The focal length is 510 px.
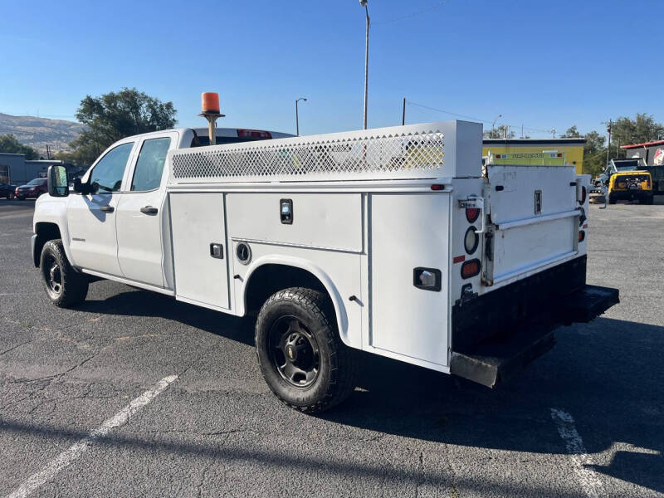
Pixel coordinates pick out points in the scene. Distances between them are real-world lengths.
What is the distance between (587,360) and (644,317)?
1772mm

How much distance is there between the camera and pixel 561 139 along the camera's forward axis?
2170cm

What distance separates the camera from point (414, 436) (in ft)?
10.9

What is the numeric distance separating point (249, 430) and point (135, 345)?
2217 mm

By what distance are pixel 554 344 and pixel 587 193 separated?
1.48 metres

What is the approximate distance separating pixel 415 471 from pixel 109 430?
2.06m

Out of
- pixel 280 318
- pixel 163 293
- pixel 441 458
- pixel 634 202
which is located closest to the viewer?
pixel 441 458

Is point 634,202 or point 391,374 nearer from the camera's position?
point 391,374

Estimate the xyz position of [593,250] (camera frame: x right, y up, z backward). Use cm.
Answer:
(545, -3, -1070)

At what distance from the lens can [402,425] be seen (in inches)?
137

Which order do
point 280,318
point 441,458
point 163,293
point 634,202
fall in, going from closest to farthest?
point 441,458 → point 280,318 → point 163,293 → point 634,202

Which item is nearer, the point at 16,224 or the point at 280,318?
the point at 280,318

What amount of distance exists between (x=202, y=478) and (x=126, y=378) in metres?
1.75

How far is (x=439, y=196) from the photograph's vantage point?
2.79m

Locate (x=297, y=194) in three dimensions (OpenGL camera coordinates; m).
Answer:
(-0.23, 0.37, -3.48)

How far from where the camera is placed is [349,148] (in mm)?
3193

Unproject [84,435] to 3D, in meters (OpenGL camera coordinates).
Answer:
(-1.65, -1.24, -3.41)

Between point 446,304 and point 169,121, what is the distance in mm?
68732

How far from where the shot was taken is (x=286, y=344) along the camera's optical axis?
368cm

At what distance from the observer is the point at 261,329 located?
3.77 meters

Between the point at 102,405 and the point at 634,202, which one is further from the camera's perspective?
the point at 634,202

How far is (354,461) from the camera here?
306 cm

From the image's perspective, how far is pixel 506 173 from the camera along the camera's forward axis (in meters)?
3.21
